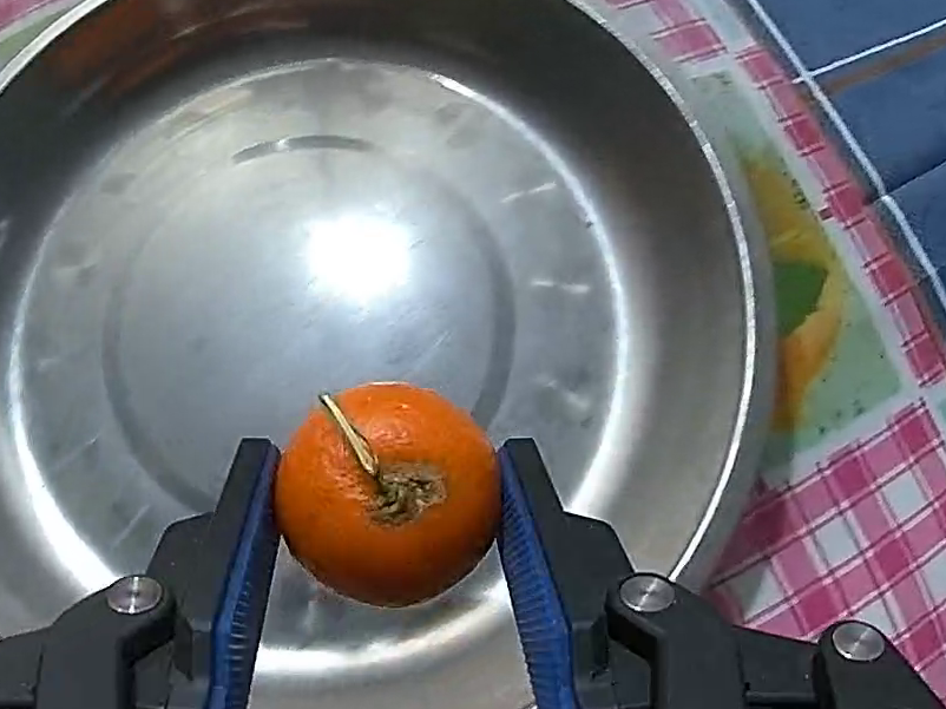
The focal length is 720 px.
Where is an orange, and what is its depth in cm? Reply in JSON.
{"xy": [393, 542], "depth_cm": 9.4}
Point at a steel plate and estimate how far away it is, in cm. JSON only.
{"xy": [295, 163], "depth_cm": 20.9}
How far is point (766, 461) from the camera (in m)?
0.16
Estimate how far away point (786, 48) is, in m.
0.21
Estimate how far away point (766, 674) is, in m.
0.06
